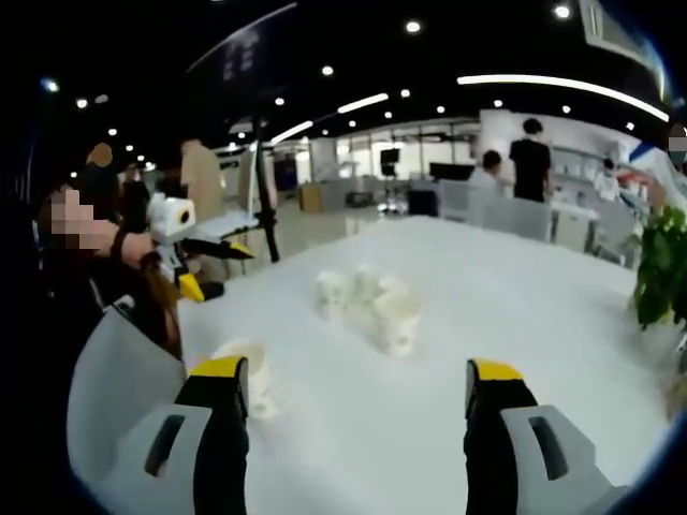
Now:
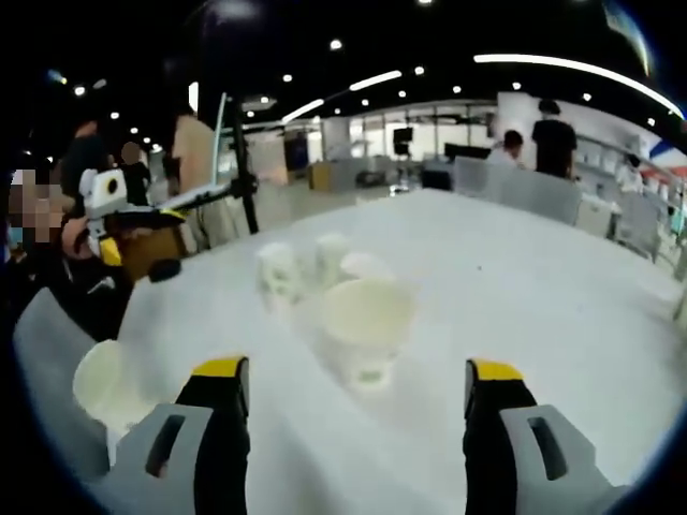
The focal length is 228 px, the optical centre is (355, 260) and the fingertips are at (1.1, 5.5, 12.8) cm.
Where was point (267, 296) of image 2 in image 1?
[323, 309]
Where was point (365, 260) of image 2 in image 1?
[393, 281]
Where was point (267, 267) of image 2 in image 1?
[327, 287]
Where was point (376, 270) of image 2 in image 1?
[397, 287]
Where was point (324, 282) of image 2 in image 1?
[362, 296]
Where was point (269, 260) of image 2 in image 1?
[328, 282]
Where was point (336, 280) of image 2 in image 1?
[373, 294]
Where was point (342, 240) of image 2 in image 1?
[373, 267]
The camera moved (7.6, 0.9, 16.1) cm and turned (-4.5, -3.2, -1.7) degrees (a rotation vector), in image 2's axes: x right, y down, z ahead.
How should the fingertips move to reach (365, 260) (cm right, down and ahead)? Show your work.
In image 1: (393, 281)
Lens distortion: small
Corrected for the turn = (393, 281) rotated by (4.5, 3.2, 1.7) degrees = (406, 264)
Parallax in x = 406 - 365 = 41 px
Pixels from centre = 406 - 355 = 51 px
Depth = (focal length * move right - pixels from centre * move ahead) / parallax = (228 * 7.6 - 51 * 16.1) / 41 = (1732.8 - 821.1) / 41 = 911.7 / 41 = 22.2 cm
Right of the camera = (x - centre x) * depth / focal length = (365 - 355) * 22.2 / 228 = 1.0 cm
Down from the camera = (y - centre y) * depth / focal length = (260 - 260) * 22.2 / 228 = 0.0 cm
From the fingertips = (right, down, depth) - fingertips = (1.0, 0.0, 22.2) - (1.1, 5.5, 12.8) = (-0.1, -5.5, 9.4) cm
If I closed now, would that point be between the fingertips? no
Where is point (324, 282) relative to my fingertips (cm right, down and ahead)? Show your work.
In image 1: (362, 296)
Lens distortion: small
Corrected for the turn = (362, 296) rotated by (4.5, 3.2, 1.7) degrees = (374, 278)
Parallax in x = 374 - 324 = 50 px
Pixels from centre = 374 - 355 = 19 px
Depth = (focal length * move right - pixels from centre * move ahead) / parallax = (228 * 7.6 - 19 * 16.1) / 50 = (1732.8 - 305.9) / 50 = 1426.9 / 50 = 28.5 cm
Right of the camera = (x - centre x) * depth / focal length = (324 - 355) * 28.5 / 228 = -3.9 cm
Down from the camera = (y - centre y) * depth / focal length = (282 - 260) * 28.5 / 228 = 2.8 cm
From the fingertips = (right, down, depth) - fingertips = (-3.9, 2.8, 28.5) - (1.1, 5.5, 12.8) = (-5.0, -2.7, 15.7) cm
If I closed now, would that point be between the fingertips? no
